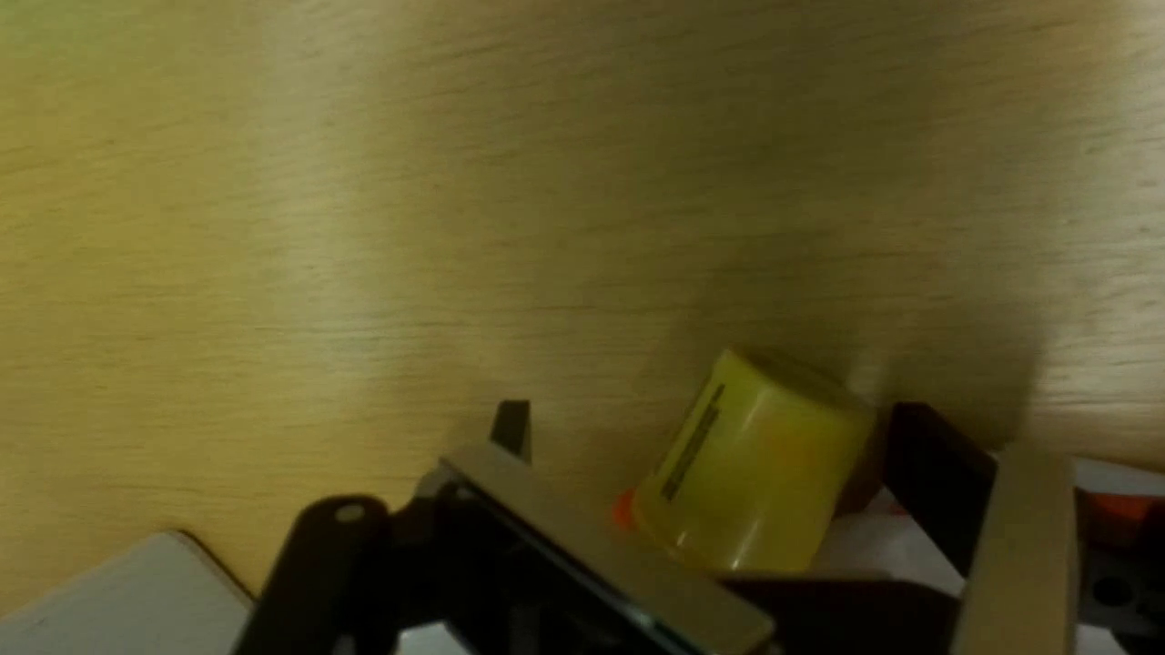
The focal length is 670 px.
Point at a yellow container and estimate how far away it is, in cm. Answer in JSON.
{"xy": [755, 464], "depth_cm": 14.2}
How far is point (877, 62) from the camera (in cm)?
14.5
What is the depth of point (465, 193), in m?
0.187
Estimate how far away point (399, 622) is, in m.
0.108
